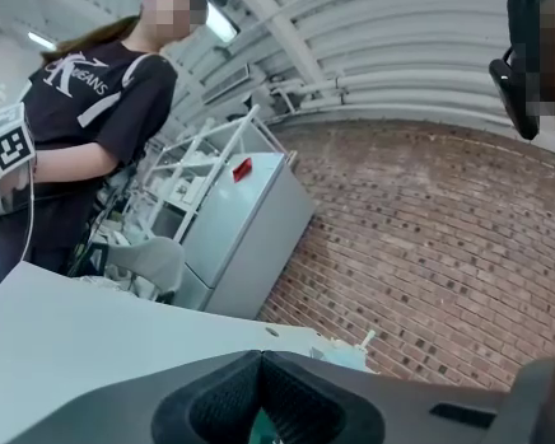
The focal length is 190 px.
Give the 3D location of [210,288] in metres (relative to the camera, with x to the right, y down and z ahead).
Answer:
(-0.355, 0.347, 0.940)

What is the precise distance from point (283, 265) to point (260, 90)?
1901mm

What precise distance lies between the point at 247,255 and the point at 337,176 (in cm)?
101.2

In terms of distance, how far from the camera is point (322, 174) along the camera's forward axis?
168.1 centimetres

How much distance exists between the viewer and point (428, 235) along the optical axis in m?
1.01

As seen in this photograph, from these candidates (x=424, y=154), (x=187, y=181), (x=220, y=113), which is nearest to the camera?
(x=424, y=154)

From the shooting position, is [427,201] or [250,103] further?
[250,103]

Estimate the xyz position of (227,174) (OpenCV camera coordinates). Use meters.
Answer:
(-0.341, -0.332, 1.311)

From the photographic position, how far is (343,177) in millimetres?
1548

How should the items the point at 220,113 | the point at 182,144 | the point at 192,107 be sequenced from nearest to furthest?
1. the point at 182,144
2. the point at 220,113
3. the point at 192,107

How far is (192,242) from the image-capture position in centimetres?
118.8

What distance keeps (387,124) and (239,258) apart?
1.67 m

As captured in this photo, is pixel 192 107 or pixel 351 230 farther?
pixel 192 107

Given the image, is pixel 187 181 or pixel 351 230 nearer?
pixel 351 230

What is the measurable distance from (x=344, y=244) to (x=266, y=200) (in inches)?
24.31

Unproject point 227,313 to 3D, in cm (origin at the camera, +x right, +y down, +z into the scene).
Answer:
(-30.7, 56.1, 106.7)

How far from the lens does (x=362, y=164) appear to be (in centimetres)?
150.6

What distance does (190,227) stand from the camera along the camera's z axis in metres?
1.30

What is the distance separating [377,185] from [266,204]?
2.770ft

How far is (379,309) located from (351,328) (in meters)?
0.20

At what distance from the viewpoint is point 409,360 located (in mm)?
752

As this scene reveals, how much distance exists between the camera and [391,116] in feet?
5.08

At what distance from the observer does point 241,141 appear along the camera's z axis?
4.826ft
